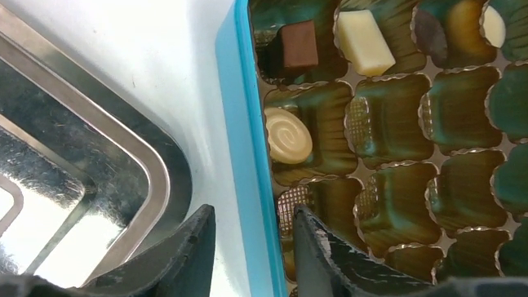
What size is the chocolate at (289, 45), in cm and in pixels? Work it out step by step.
Physical size ≈ 2.3 cm
Edge pixels: (288, 25), (293, 77)
Apparent size = √((293 − 288)² + (77 − 25)²) = 52 px
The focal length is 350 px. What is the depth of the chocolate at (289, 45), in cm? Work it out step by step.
Depth = focal length × physical size ÷ apparent size = 350 × 2.3 ÷ 52 = 15.5 cm
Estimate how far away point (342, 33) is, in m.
0.17
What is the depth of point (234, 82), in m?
0.15
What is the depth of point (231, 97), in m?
0.16
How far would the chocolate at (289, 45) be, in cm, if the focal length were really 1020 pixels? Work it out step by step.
Depth = focal length × physical size ÷ apparent size = 1020 × 2.3 ÷ 52 = 45.1 cm
